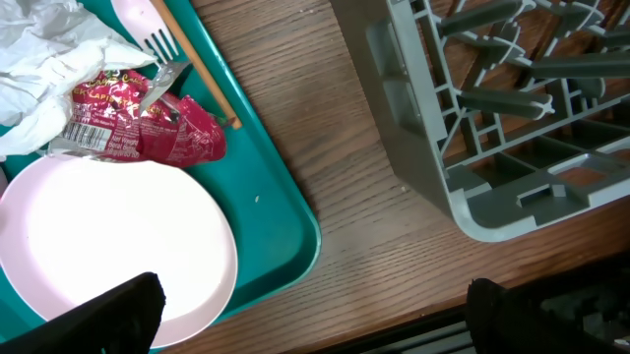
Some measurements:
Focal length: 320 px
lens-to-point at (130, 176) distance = 253mm
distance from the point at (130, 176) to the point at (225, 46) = 127mm
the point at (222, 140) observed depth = 209mm
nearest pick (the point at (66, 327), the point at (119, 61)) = the point at (66, 327)
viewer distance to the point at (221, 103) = 236mm
